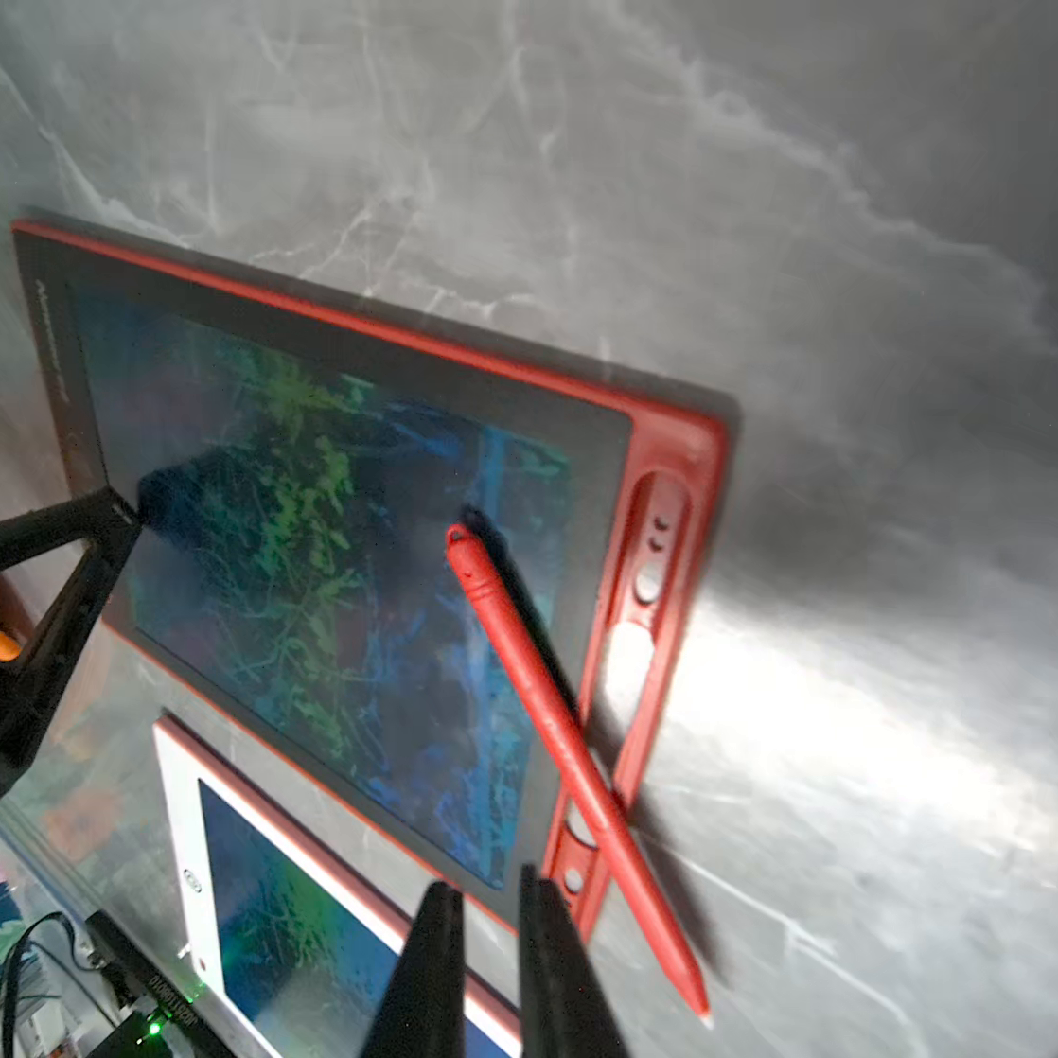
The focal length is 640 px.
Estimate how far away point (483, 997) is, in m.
0.20
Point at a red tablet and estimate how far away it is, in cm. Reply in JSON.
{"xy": [301, 435], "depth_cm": 15.4}
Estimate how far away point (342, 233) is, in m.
0.13
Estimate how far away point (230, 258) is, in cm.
15.0
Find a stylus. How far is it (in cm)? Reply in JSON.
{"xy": [484, 589], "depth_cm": 13.1}
